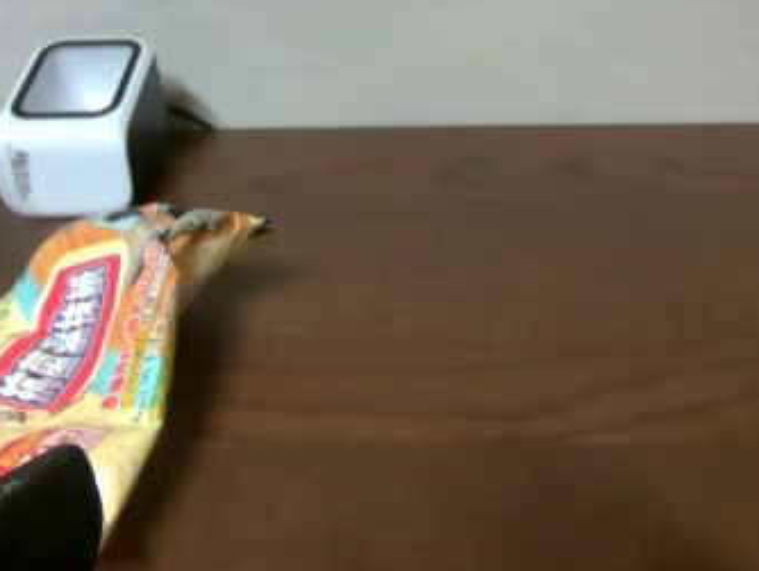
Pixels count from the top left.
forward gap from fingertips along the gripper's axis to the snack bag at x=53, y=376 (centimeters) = 18.0
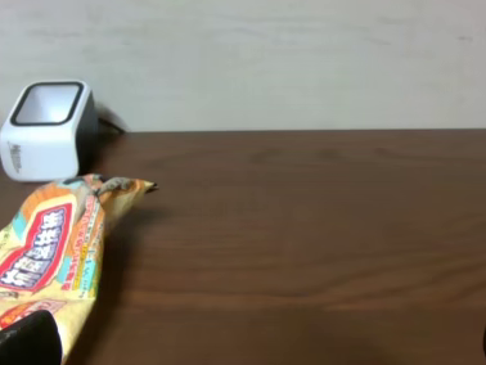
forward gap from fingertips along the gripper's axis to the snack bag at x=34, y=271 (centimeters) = 18.1
